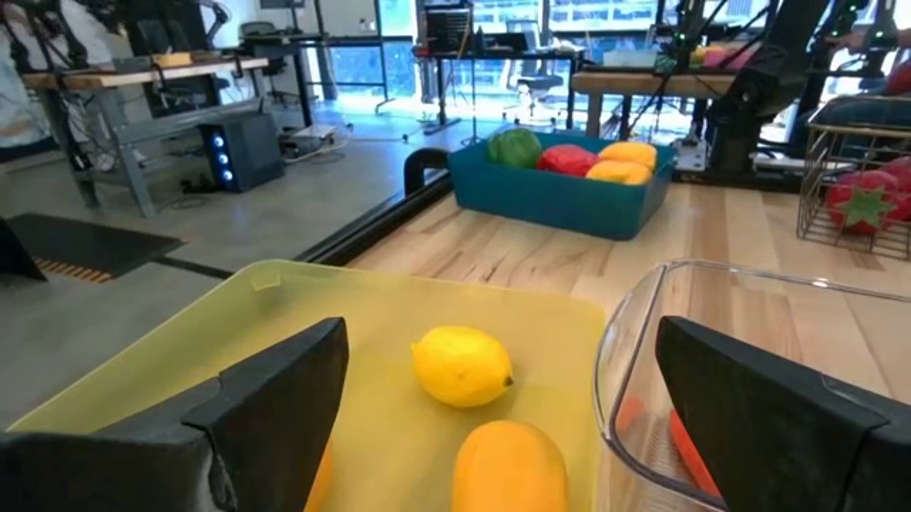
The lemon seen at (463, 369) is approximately 58 mm in width.
